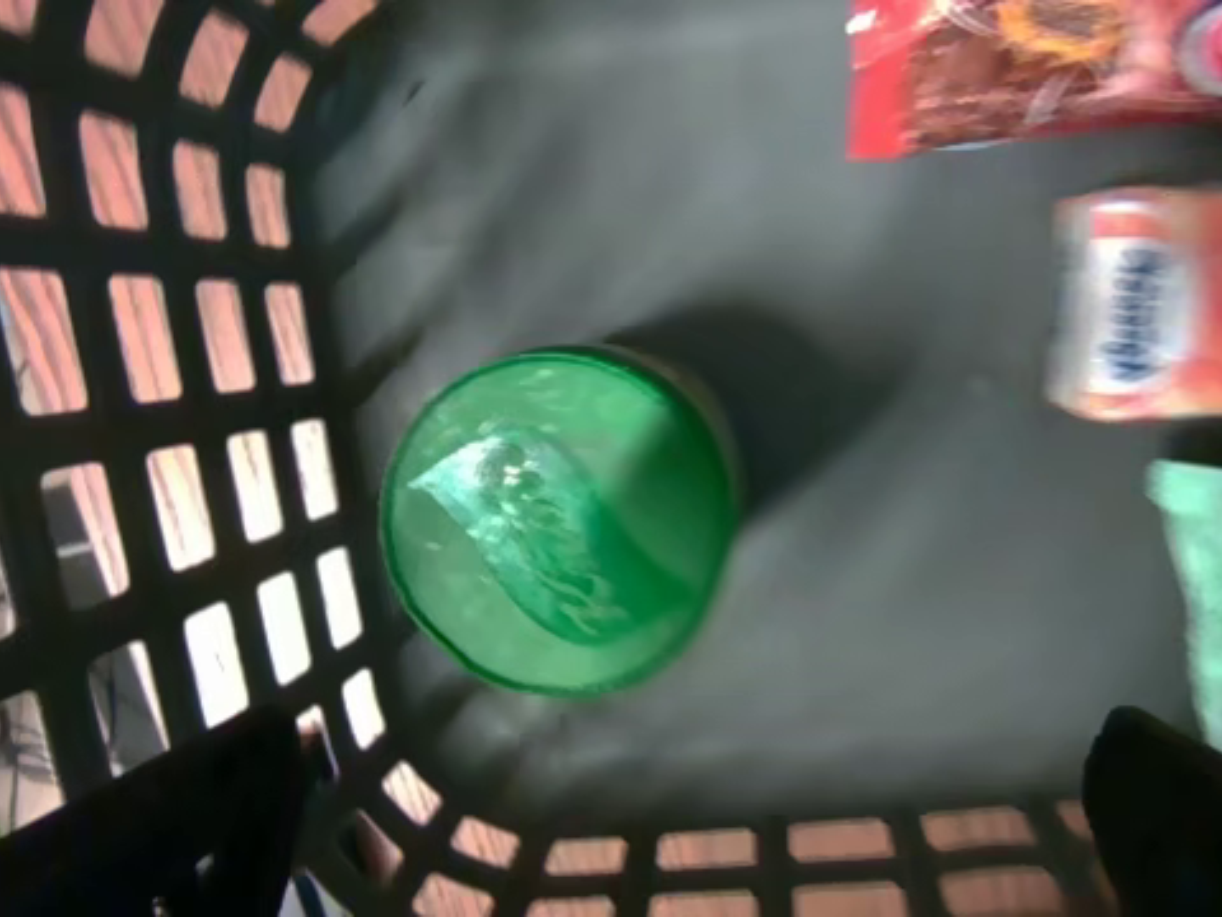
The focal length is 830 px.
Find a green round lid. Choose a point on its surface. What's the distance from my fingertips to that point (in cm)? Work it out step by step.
Where the fingertips would meet: pixel (679, 752), depth ≈ 9.5 cm
Green round lid: pixel (561, 500), depth ≈ 15.0 cm
Ahead = object depth - fingertip depth = 15.0 - 9.5 = 5.5 cm
Right of the fingertips ≈ -2.2 cm
Down from the fingertips ≈ -2.6 cm
Distance = √(ahead² + right² + down²) = √(5.5² + (-2.2)² + (-2.6)²) = 6.5 cm
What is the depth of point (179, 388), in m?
0.178
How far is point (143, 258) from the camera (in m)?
0.166
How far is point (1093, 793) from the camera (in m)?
0.094
